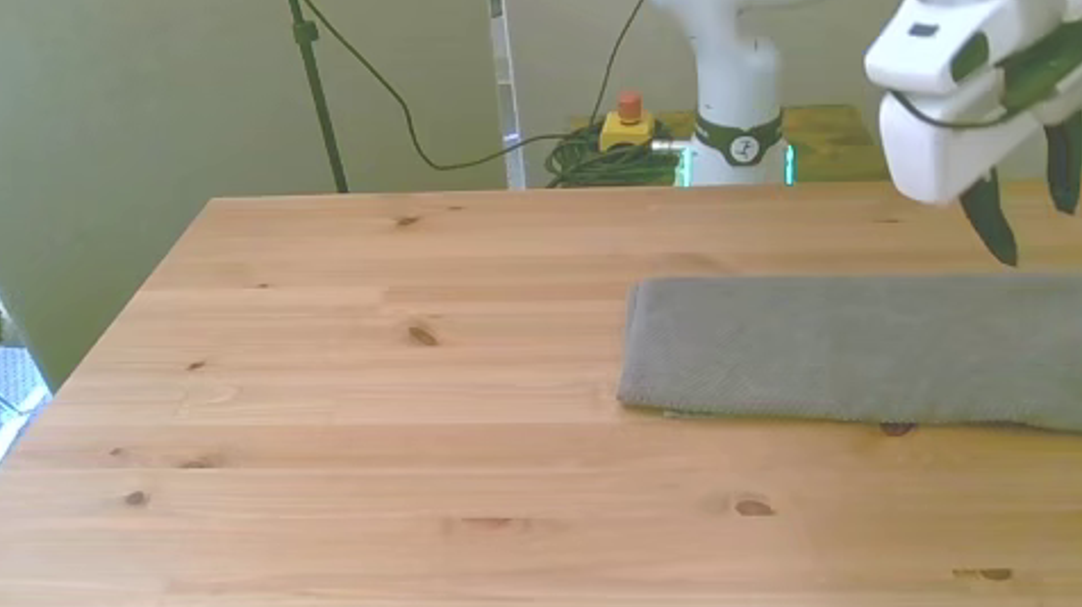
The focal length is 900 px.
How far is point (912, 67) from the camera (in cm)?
54.0
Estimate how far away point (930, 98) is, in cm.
54.6
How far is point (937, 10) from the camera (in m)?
0.553
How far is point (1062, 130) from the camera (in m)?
0.631
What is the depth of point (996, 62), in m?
0.567
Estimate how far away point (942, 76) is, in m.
0.533
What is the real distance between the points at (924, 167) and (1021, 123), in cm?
8.9
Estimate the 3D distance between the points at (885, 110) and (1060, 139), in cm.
15.5
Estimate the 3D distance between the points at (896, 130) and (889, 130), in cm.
0.6
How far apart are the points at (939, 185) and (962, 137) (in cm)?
3.3
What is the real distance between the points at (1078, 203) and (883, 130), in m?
0.193
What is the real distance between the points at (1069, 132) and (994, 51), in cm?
13.7
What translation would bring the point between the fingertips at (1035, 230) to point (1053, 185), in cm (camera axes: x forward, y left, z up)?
0.1, -1.4, 3.4
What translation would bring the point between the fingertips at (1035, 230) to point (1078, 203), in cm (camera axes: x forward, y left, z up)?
-0.3, -3.0, 2.0
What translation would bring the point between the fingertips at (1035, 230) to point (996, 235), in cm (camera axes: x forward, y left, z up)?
-2.7, 4.0, -0.4
